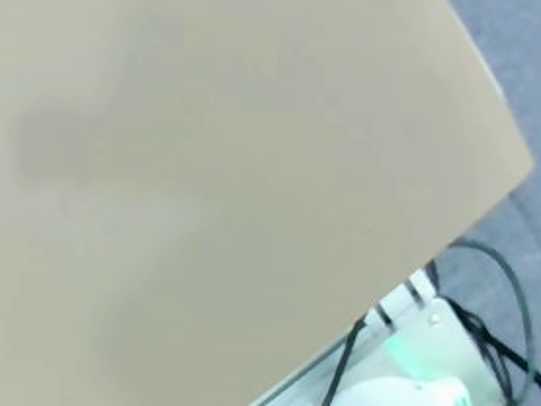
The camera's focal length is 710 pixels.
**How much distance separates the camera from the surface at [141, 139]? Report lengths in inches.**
roughly 13.0 inches

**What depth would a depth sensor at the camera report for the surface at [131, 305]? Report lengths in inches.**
roughly 13.7 inches

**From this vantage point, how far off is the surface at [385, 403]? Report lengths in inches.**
roughly 20.6 inches

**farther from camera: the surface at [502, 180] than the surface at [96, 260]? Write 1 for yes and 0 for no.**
1

